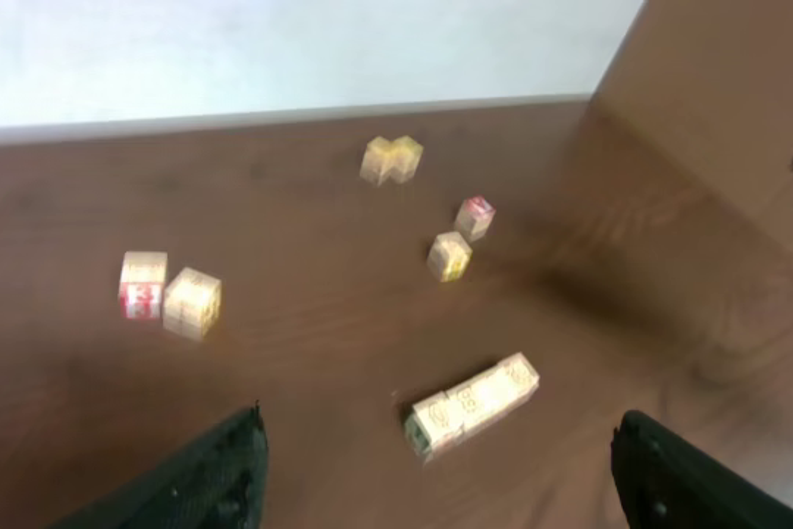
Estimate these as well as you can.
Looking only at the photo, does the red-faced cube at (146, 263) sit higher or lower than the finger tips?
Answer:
higher
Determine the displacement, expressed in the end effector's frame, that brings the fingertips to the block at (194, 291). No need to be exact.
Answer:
19 cm left, 11 cm down and 25 cm forward
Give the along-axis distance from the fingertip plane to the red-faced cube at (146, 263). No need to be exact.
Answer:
26 cm
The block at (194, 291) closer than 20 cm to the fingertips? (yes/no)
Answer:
no
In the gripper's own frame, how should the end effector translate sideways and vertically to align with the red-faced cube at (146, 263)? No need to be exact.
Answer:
23 cm left and 9 cm down
